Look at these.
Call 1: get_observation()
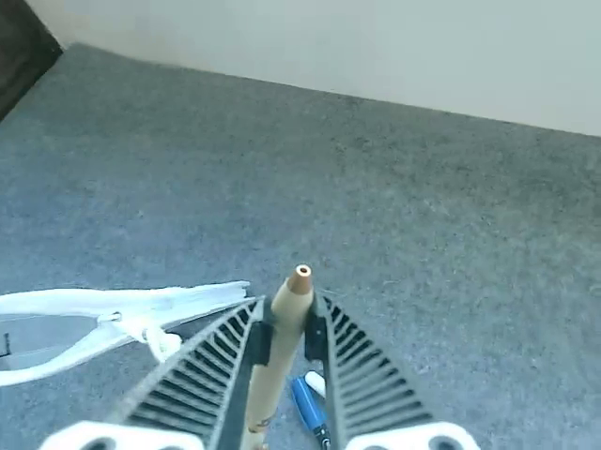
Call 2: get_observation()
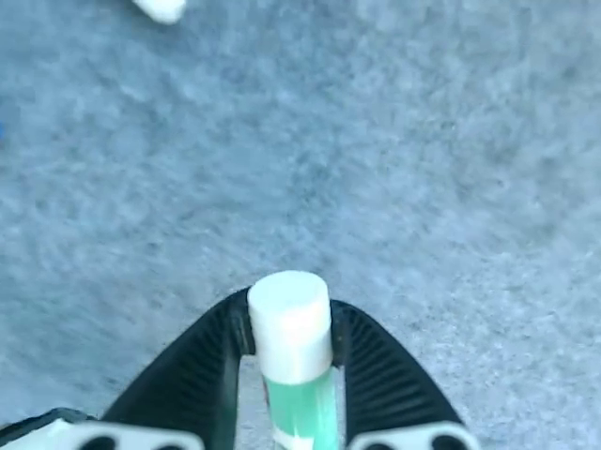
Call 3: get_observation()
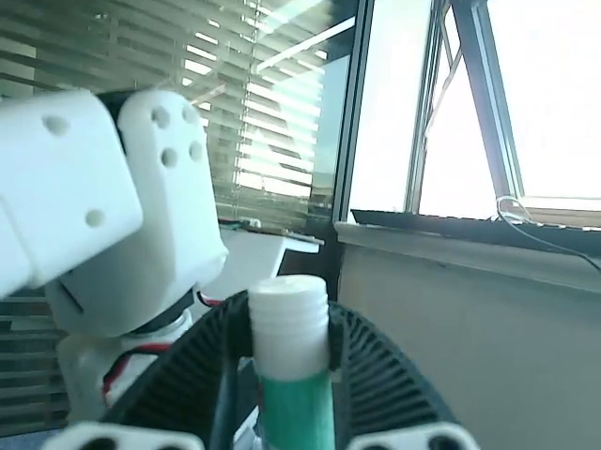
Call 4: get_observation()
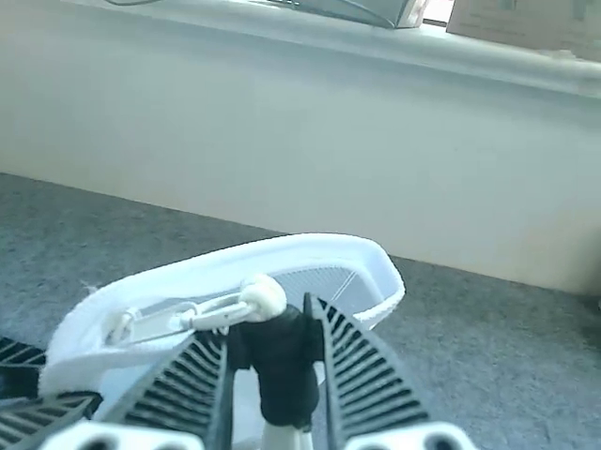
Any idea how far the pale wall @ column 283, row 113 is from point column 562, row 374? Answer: They're about 42.6 centimeters apart.
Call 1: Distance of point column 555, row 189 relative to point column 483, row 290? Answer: I get 12.3 centimeters.
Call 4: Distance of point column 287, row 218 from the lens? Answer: I'd say 59.6 centimeters.
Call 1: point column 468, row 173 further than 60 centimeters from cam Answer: nope
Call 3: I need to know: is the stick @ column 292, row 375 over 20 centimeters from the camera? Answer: nope
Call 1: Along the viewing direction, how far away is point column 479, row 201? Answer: It's roughly 40.1 centimeters from the lens.
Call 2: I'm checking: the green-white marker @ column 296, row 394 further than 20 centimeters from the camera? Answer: nope
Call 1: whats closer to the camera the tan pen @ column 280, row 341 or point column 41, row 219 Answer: The tan pen @ column 280, row 341 sits closer.
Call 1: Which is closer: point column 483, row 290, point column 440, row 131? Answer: Point column 483, row 290 is closest.
